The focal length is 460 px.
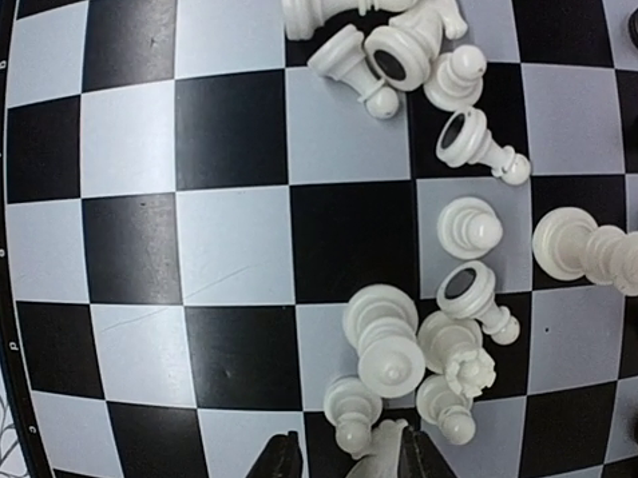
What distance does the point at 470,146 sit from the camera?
0.325 ft

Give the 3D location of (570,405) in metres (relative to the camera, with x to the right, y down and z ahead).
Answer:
(0.074, 0.051, 0.116)

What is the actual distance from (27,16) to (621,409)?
0.23m

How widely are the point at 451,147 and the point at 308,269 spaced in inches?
1.87

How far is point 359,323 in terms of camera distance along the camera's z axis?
109 millimetres

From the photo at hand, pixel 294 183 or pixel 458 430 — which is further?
pixel 294 183

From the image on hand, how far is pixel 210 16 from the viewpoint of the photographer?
11.5 centimetres

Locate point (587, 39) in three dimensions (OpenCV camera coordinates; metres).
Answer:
(0.078, -0.057, 0.107)

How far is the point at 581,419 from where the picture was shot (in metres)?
0.12

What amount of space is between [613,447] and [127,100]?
18.5cm

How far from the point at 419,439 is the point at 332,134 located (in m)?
0.08

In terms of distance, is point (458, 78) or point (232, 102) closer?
point (458, 78)

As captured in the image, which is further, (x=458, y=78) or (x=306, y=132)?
(x=306, y=132)

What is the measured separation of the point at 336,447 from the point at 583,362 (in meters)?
0.08

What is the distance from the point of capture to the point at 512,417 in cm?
11.8

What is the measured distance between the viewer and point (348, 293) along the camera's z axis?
11.8 centimetres

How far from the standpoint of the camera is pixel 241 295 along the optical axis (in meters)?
0.12

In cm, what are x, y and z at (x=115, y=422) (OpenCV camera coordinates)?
(-6.5, 5.9, 12.8)

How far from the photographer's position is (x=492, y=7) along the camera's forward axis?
0.11 m

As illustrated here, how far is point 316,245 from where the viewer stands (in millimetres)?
118

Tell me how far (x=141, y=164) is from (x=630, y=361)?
0.16 meters
